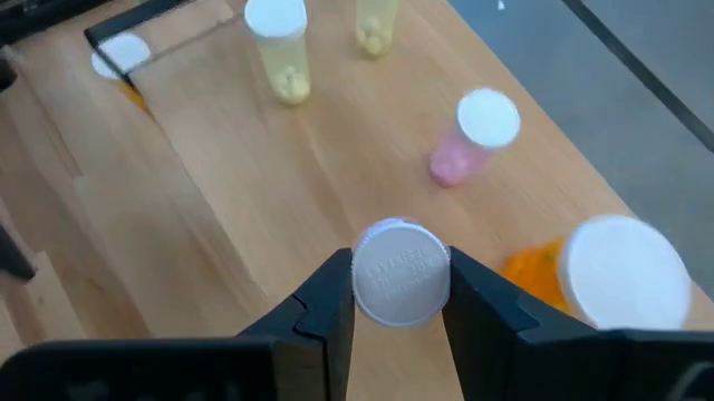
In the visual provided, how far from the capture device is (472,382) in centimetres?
7.8

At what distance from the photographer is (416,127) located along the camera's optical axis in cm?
21.5

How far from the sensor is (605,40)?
147.7 centimetres

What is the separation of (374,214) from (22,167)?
1.172ft

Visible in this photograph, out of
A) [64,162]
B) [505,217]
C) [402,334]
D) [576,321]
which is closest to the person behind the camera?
[576,321]

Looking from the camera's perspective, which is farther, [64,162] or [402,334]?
[64,162]

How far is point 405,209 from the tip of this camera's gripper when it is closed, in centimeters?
9.3

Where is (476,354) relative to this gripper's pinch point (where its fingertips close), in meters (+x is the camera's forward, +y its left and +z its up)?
(-0.034, -0.013, -0.013)

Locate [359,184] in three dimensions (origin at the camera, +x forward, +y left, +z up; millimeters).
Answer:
(203, 3, 10)

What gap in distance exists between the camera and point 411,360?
180mm

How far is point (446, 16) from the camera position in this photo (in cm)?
23.7

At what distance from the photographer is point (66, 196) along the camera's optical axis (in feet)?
1.093

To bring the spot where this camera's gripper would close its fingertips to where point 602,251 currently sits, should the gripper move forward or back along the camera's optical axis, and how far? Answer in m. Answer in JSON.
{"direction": "forward", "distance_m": 0.022}

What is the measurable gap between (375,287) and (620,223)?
10.4 centimetres

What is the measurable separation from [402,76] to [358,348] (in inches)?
6.22

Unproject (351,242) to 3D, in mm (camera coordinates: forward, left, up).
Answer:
(194, 7, -22)

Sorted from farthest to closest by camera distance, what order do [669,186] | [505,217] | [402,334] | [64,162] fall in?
[669,186] → [64,162] → [505,217] → [402,334]

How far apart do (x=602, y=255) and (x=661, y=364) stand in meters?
0.110

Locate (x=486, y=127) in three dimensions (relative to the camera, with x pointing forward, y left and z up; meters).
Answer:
(0.147, -0.049, 0.030)

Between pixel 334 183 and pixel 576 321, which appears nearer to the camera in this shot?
pixel 576 321

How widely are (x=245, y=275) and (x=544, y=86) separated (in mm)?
1437

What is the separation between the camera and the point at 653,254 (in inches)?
5.18

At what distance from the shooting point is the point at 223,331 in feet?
1.021

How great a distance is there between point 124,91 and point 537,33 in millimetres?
1558

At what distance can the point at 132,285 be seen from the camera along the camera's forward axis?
1.038 feet

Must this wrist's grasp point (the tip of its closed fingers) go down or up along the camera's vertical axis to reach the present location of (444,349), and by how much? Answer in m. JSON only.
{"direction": "down", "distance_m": 0.056}

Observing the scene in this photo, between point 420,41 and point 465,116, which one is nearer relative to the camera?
point 465,116
